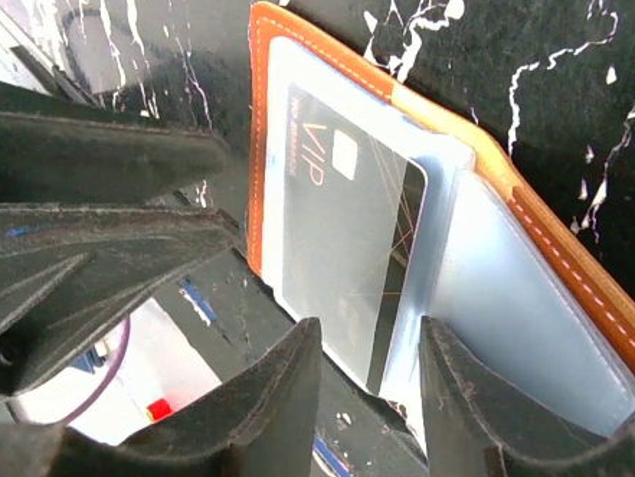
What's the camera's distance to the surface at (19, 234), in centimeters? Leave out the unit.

13.2

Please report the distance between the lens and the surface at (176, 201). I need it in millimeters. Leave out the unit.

279

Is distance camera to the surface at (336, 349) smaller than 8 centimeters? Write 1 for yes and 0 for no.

0

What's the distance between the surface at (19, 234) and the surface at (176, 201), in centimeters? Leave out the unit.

14.8

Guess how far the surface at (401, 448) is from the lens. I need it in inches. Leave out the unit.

8.5

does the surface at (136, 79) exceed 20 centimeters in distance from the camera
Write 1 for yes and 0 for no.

1

